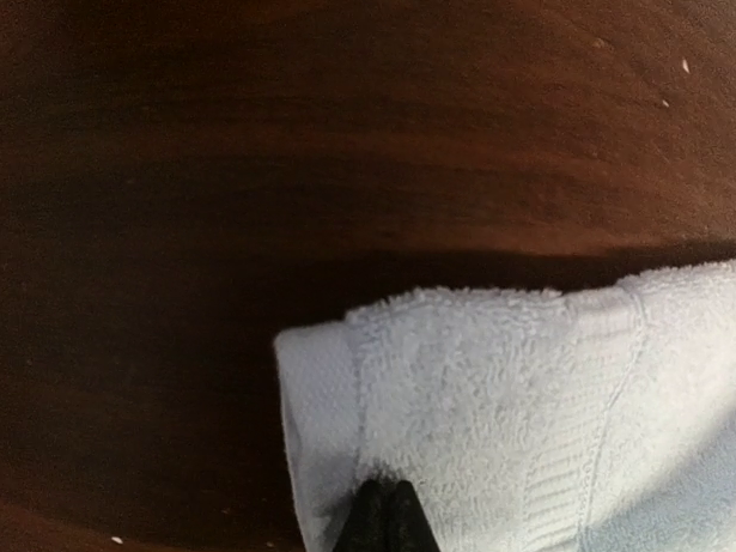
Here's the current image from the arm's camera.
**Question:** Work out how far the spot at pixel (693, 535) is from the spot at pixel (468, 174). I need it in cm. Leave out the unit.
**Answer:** 16.5

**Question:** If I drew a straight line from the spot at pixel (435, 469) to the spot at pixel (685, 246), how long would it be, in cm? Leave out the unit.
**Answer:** 10.1

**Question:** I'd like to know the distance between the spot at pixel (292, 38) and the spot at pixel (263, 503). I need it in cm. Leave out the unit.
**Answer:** 11.6

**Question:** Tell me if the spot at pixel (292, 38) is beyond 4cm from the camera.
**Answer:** yes

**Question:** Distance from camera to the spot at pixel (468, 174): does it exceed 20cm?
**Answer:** no

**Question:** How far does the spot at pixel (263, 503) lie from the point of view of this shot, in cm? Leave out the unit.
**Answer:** 9.3

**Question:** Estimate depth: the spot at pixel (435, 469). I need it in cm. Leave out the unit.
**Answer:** 8.5

